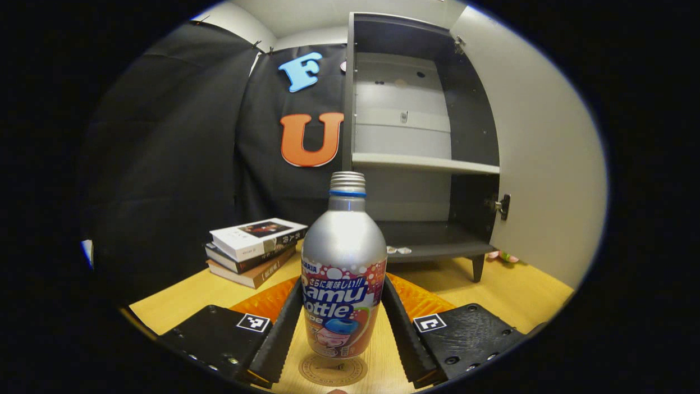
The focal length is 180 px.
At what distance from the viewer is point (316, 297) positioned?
94 millimetres

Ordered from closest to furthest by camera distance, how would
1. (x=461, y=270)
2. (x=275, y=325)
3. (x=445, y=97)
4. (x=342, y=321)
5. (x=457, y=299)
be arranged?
1. (x=275, y=325)
2. (x=342, y=321)
3. (x=457, y=299)
4. (x=461, y=270)
5. (x=445, y=97)

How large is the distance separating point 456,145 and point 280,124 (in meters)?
0.731

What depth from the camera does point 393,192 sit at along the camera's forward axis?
53.8 cm

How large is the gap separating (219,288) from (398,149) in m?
0.662

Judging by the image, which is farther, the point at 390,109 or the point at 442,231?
the point at 390,109

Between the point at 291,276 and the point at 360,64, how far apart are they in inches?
33.78

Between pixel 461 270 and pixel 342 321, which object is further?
pixel 461 270

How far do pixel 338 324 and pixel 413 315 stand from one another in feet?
0.164

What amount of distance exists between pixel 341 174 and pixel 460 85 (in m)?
0.594

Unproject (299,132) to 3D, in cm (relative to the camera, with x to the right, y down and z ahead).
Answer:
(-21.7, -31.8, 70.7)

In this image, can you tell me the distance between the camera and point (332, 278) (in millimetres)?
90

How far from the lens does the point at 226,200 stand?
2.201 feet

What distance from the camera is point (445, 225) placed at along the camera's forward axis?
18.56 inches

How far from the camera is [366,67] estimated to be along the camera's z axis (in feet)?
1.694

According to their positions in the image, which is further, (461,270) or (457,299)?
(461,270)

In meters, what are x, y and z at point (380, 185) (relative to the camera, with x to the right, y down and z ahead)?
(0.094, -0.039, 0.536)

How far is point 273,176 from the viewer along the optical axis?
72.6 centimetres

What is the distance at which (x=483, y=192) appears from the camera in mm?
359

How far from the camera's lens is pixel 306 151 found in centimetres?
70.5

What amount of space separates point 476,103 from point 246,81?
105.7 centimetres

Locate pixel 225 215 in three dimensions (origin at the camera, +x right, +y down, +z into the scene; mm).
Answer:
(-563, 97, 668)

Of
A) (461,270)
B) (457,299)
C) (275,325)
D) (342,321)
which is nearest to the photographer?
(275,325)
